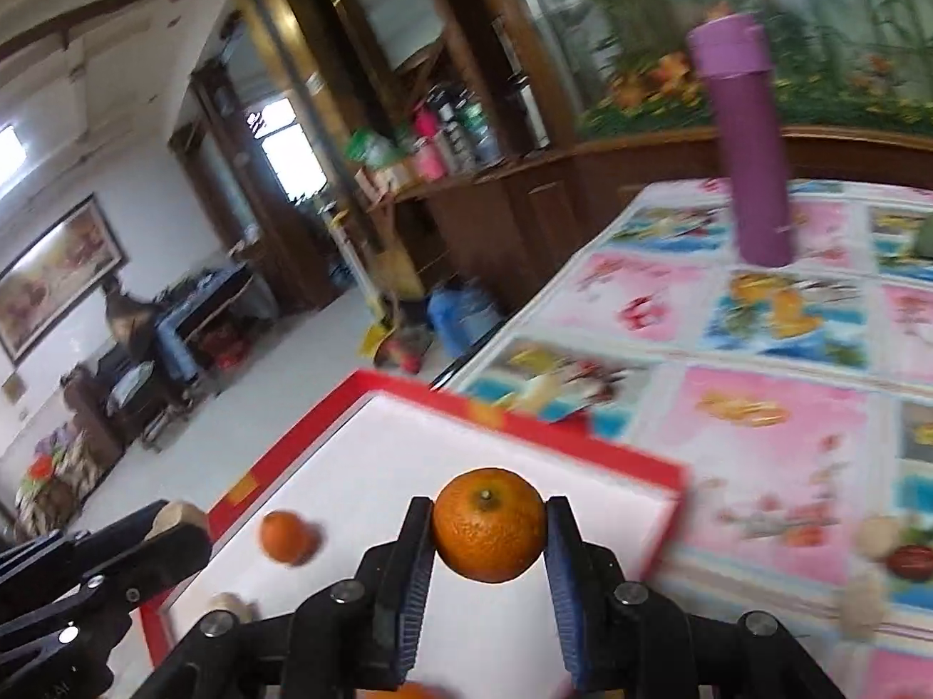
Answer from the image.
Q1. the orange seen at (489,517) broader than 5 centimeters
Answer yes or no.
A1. No

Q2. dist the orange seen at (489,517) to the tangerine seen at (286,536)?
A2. Approx. 17.7 centimeters

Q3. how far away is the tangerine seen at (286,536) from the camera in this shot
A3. Approx. 22.8 centimeters

